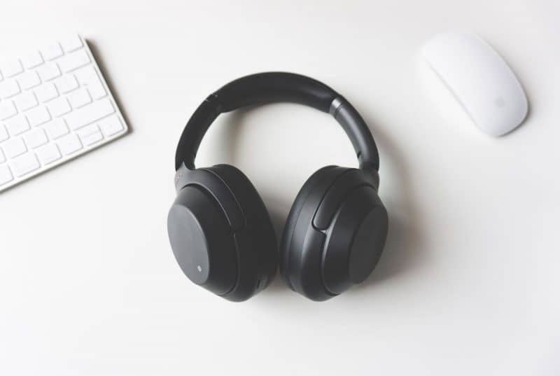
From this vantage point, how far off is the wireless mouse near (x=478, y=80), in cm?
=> 70.8 centimetres
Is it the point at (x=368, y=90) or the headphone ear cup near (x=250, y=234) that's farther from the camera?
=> the point at (x=368, y=90)
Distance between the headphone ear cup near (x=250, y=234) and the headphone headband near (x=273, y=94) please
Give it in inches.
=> 5.5 inches
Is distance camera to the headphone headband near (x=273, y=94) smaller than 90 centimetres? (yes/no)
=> yes
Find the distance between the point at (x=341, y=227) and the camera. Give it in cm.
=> 62.6 centimetres
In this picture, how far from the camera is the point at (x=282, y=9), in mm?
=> 754 millimetres
